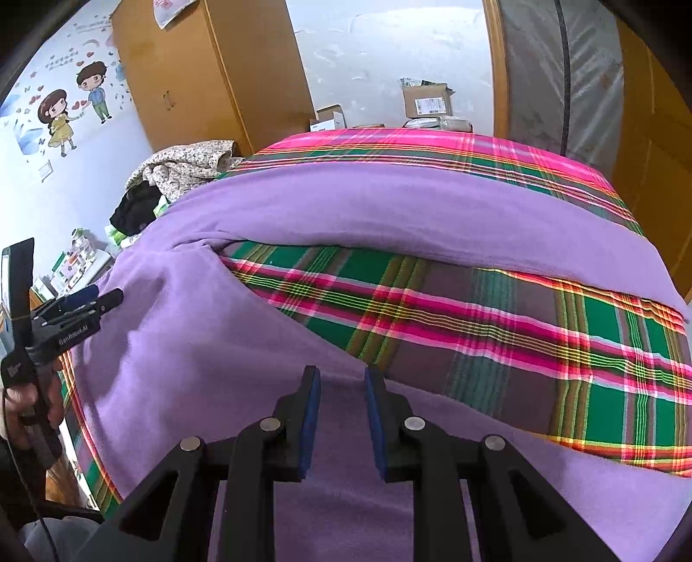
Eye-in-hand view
### From where this photo was taken, how far away is the purple garment seen at 195,338?
181 mm

### how far away is the spot at pixel 542,401 from the spot at pixel 332,93
1547 mm

### distance camera the spot at pixel 516,355
133 mm

### Of the spot at pixel 412,266 and the spot at pixel 332,93, which has the smaller depth?
The spot at pixel 412,266

### is the camera less than 2000 mm away from the spot at pixel 542,141
Yep

